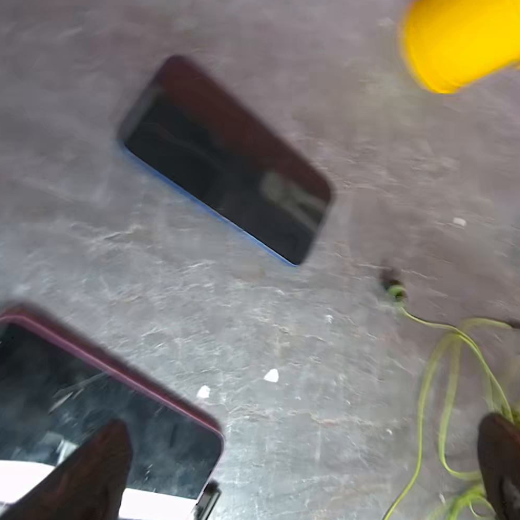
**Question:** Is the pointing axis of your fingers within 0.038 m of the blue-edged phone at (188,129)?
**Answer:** no

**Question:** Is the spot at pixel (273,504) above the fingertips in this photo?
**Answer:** No.

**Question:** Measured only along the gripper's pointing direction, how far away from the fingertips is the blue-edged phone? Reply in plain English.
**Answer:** Roughly 0.165 m.

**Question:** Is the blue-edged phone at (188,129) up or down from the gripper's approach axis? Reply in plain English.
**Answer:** Move the gripper up.

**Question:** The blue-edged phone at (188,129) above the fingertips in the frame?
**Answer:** Yes.

